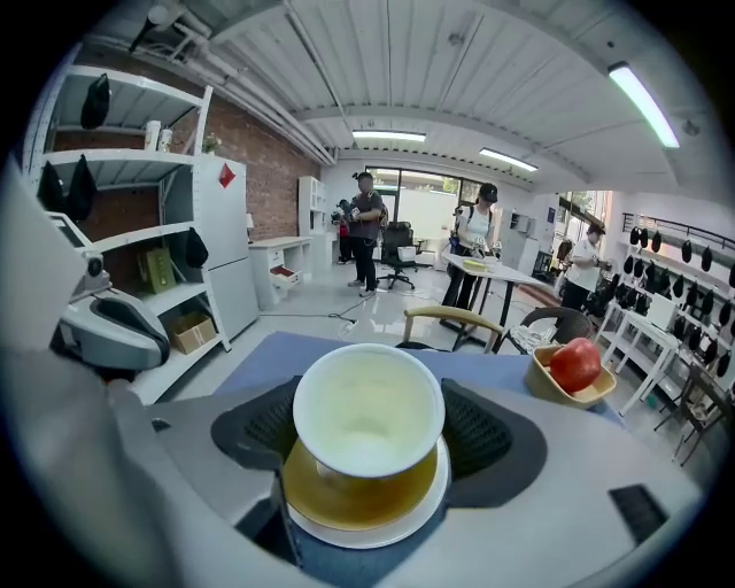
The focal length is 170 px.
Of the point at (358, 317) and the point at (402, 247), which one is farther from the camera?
point at (402, 247)
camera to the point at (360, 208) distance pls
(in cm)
200
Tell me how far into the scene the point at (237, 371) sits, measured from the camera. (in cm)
20
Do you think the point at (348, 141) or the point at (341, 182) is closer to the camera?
point at (348, 141)
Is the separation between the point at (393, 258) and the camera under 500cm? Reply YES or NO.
YES.
